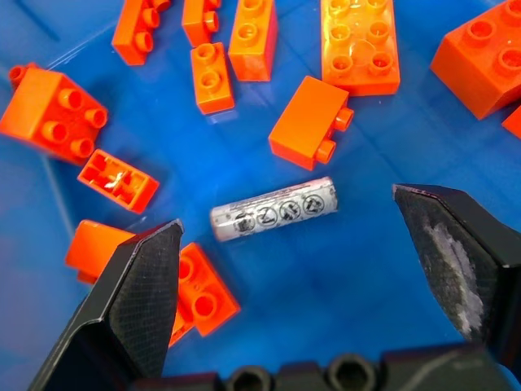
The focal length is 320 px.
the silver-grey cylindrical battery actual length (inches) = 2
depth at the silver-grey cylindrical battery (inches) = 5
